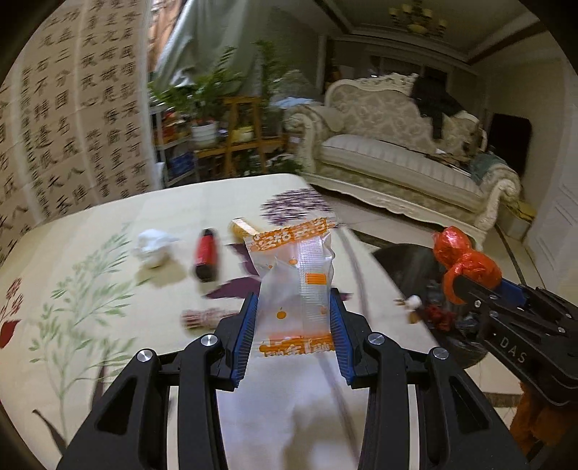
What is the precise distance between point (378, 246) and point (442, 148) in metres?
1.217

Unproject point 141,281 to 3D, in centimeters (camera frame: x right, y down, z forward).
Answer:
(-16.6, 4.2, 20.2)

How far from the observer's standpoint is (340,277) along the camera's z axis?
0.226 m

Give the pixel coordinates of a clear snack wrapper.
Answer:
(294, 282)

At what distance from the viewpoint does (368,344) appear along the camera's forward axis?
73 millimetres

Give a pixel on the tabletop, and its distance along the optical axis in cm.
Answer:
[108, 253], 22.9 cm

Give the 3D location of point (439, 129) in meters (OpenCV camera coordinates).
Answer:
(1.295, -0.994, 1.436)

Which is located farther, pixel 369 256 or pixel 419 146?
pixel 419 146

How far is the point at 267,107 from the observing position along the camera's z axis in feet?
3.650

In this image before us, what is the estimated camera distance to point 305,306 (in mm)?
105

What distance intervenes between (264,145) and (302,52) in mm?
3324

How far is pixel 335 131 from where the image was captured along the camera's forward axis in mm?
1609

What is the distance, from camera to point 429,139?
1.539 meters

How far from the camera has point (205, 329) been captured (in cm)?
16.9

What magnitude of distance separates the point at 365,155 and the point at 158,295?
4.818 feet

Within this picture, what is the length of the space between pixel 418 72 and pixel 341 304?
6.111 meters

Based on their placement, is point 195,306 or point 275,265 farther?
point 195,306

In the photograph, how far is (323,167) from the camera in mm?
1562
